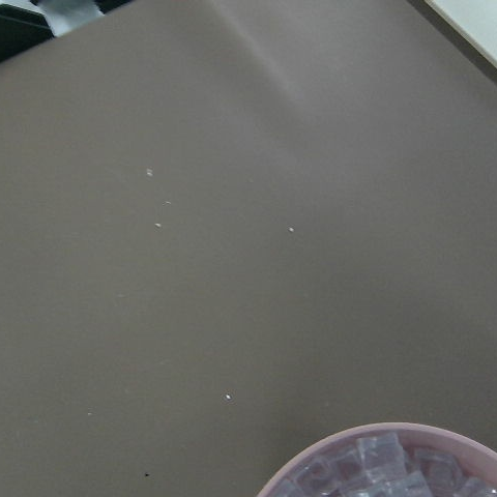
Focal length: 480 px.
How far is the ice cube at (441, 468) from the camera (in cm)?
28.2
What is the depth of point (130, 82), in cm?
48.4
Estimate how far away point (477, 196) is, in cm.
42.5
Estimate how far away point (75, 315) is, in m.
0.40
